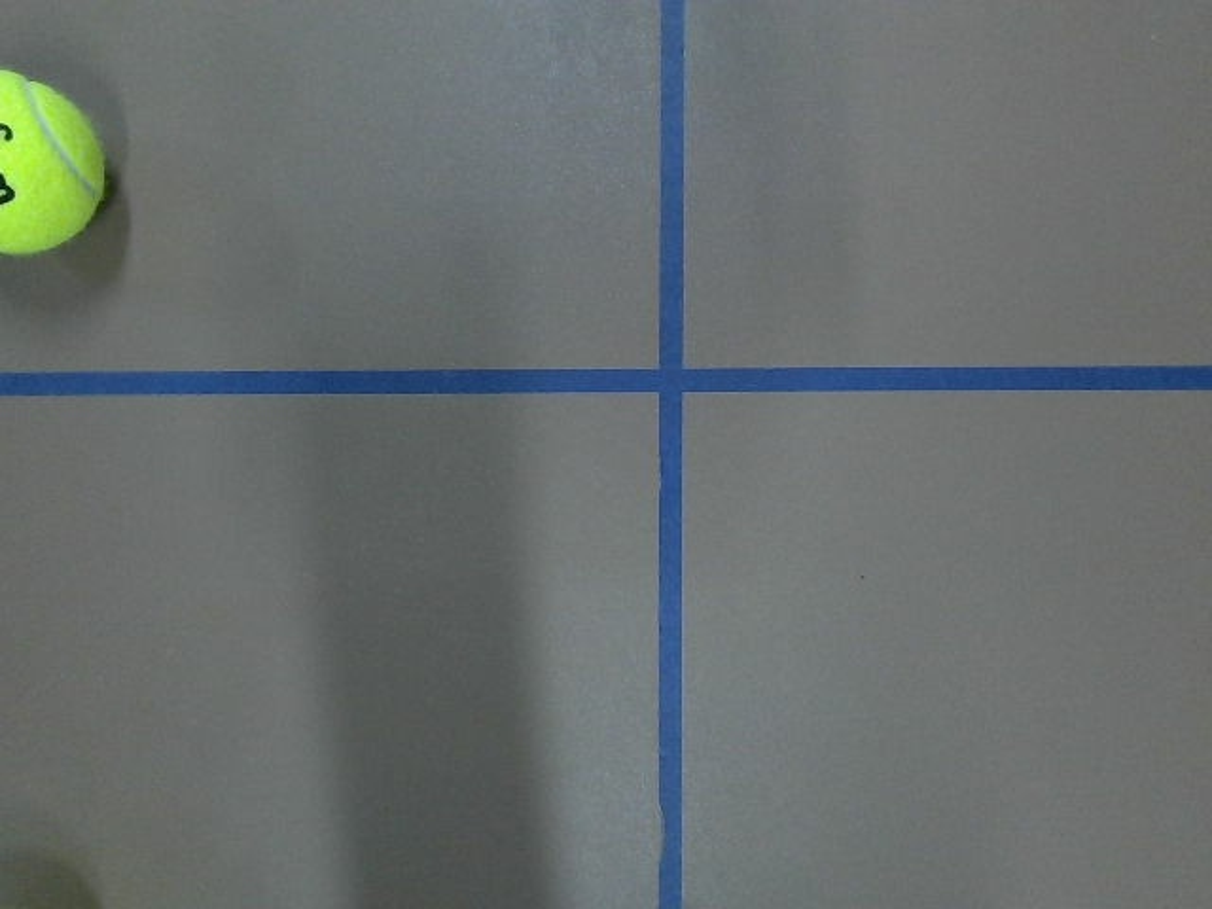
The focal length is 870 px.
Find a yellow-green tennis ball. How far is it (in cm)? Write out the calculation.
Position in the image: (52, 160)
Endpoints: (52, 89), (52, 247)
Size in the image = 247 - 89 = 158 px
Actual size ≈ 5.8 cm
Depth = focal length · actual size / size in the image = 870 · 5.8 / 158 = 31.9 cm
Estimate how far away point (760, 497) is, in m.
0.372
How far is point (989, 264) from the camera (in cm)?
36.8
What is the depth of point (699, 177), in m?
0.370
